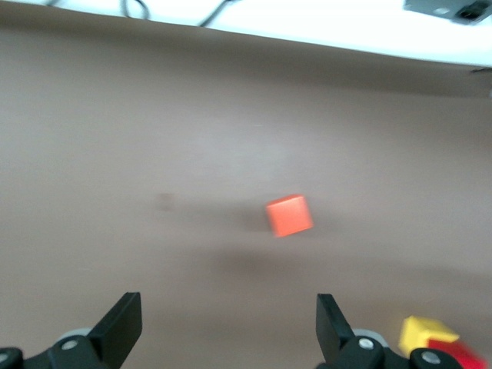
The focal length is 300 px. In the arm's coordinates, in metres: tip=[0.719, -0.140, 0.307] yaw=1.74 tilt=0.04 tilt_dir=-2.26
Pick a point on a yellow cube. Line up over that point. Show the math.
Yellow cube: at (419, 330)
Spot straight below the gripper: (246, 215)
Error right in the picture ≈ 0.254 m
Error up in the picture ≈ -0.169 m
Picture right, in the arm's axes = (cos(yaw), sin(yaw)) = (cos(1.74), sin(1.74)) = (-0.168, 0.986)
Picture up, in the arm's axes = (-sin(yaw), cos(yaw)) = (-0.986, -0.168)
Move = error right × picture right + error up × picture up = 0.254 × (-0.168, 0.986) + (-0.169) × (-0.986, -0.168) = (0.124, 0.279) m
Goal = tip + move = (0.719, -0.140) + (0.124, 0.279) = (0.843, 0.139) m
Length of the move = √(0.124² + 0.279²) = 0.305 m
Lined up to begin with (within 0.02 m)? 0.305 ≥ 0.02, so no
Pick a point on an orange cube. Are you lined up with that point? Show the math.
Orange cube: at (289, 215)
Spot straight below the gripper: (246, 215)
Error right in the picture ≈ 0.063 m
Error up in the picture ≈ 0.005 m
Picture right, in the arm's axes = (cos(yaw), sin(yaw)) = (cos(1.74), sin(1.74)) = (-0.168, 0.986)
Picture up, in the arm's axes = (-sin(yaw), cos(yaw)) = (-0.986, -0.168)
Move = error right × picture right + error up × picture up = 0.063 × (-0.168, 0.986) + 0.005 × (-0.986, -0.168) = (-0.016, 0.061) m
Goal = tip + move = (0.719, -0.140) + (-0.016, 0.061) = (0.703, -0.079) m
Length of the move = √((-0.016)² + 0.061²) = 0.063 m
Lined up (within 0.02 m)? 0.063 ≥ 0.02, so no
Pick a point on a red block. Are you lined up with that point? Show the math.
Red block: at (457, 349)
Spot straight below the gripper: (246, 215)
Error right in the picture ≈ 0.298 m
Error up in the picture ≈ -0.188 m
Picture right, in the arm's axes = (cos(yaw), sin(yaw)) = (cos(1.74), sin(1.74)) = (-0.168, 0.986)
Picture up, in the arm's axes = (-sin(yaw), cos(yaw)) = (-0.986, -0.168)
Move = error right × picture right + error up × picture up = 0.298 × (-0.168, 0.986) + (-0.188) × (-0.986, -0.168) = (0.135, 0.325) m
Goal = tip + move = (0.719, -0.140) + (0.135, 0.325) = (0.854, 0.185) m
Length of the move = √(0.135² + 0.325²) = 0.352 m
Lined up (within 0.02 m)? 0.352 ≥ 0.02, so no
